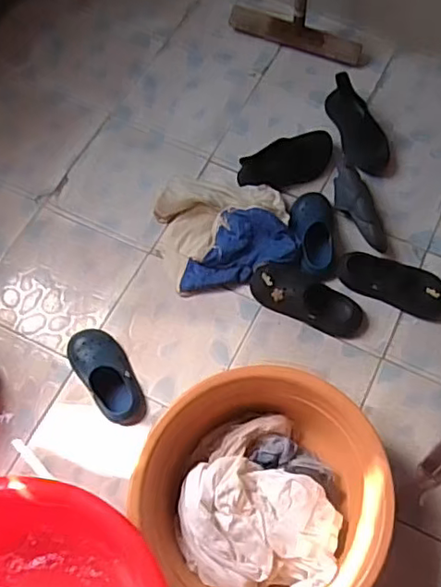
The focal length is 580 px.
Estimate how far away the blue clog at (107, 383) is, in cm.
124.6
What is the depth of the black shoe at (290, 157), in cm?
147.1
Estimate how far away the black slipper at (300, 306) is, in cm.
132.6
